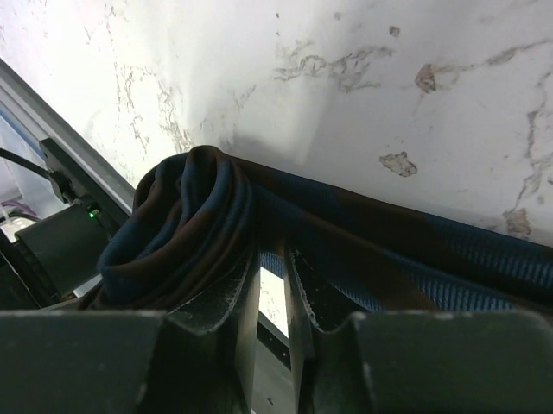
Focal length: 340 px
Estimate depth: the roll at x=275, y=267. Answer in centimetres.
That's 15.1 centimetres.
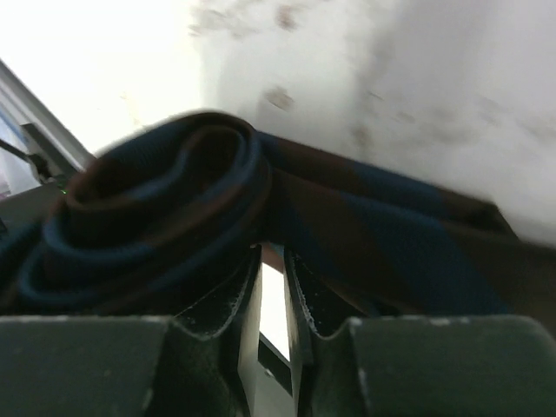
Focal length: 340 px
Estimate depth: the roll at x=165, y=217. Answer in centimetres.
That's 8.7 centimetres.
